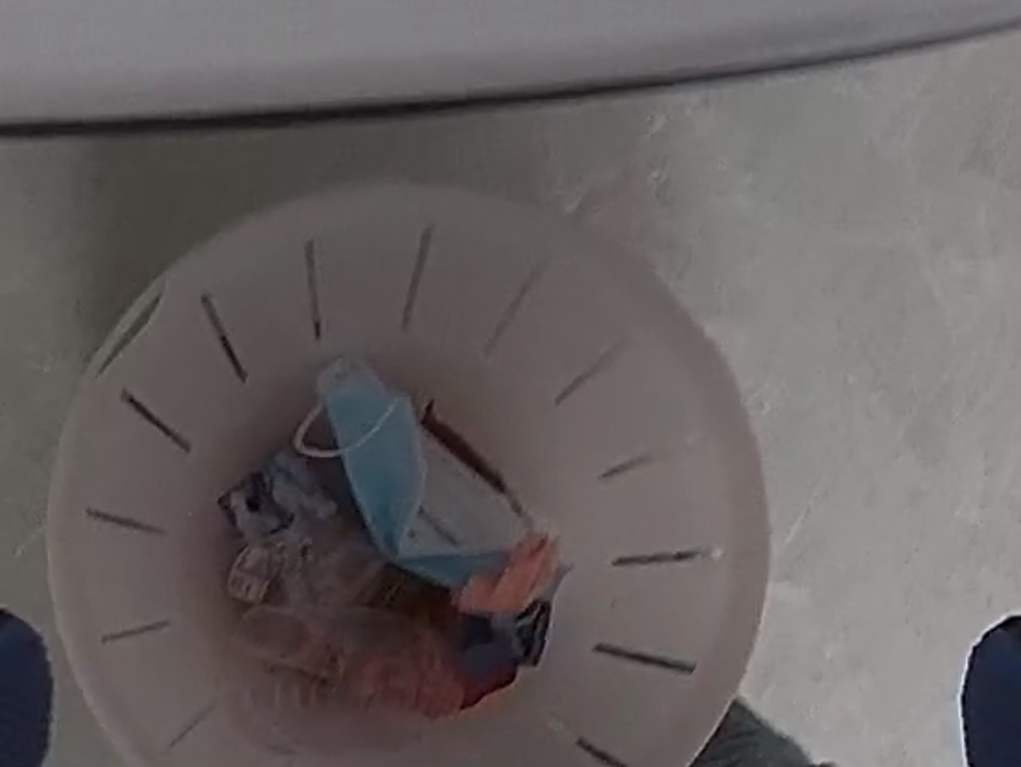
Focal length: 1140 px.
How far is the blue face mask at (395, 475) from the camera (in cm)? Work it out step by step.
Physical size ≈ 12.1 cm
Edges: (321, 401), (492, 572)
Size in pixels = √((492 - 321)² + (572 - 401)²) = 242 px
Depth = focal length · physical size / size in pixels = 1140 · 12.1 / 242 = 57.0 cm
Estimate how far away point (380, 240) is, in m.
0.449
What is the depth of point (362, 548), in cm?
58.4
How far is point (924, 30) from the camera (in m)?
0.203
